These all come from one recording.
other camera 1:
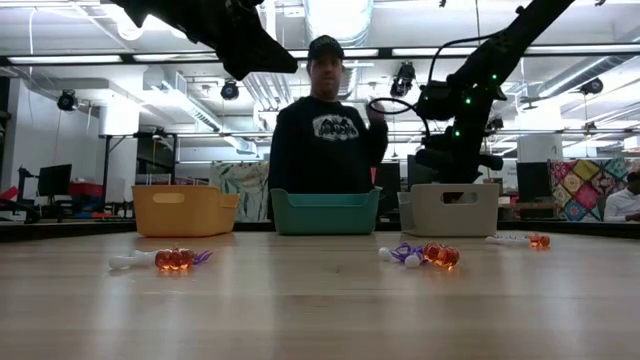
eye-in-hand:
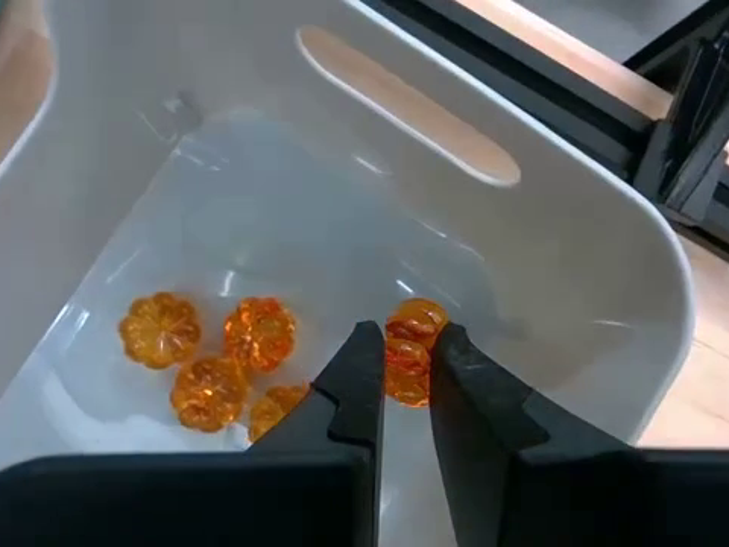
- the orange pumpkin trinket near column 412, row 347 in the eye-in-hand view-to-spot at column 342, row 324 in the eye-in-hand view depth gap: 5 cm
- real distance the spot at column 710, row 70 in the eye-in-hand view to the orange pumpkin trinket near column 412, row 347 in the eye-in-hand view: 13 cm
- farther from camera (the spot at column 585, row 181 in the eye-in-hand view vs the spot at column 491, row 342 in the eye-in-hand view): the spot at column 491, row 342 in the eye-in-hand view
